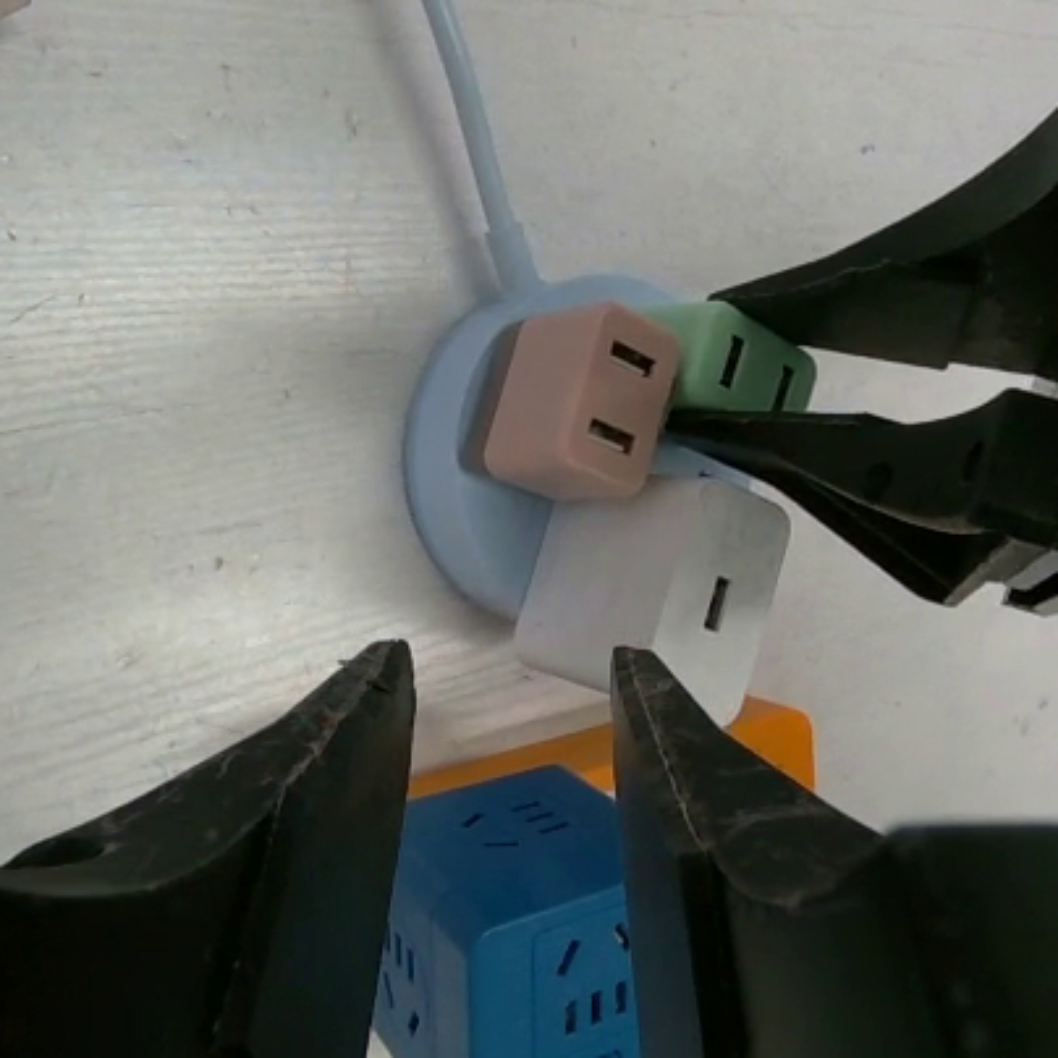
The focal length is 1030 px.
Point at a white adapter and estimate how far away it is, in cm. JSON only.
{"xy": [666, 572], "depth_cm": 22.9}
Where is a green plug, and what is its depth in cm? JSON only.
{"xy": [742, 367], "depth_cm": 24.5}
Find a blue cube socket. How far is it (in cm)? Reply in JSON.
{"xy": [504, 1014], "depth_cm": 20.3}
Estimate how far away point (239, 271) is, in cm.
25.5
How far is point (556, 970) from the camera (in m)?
0.21
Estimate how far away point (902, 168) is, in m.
0.38
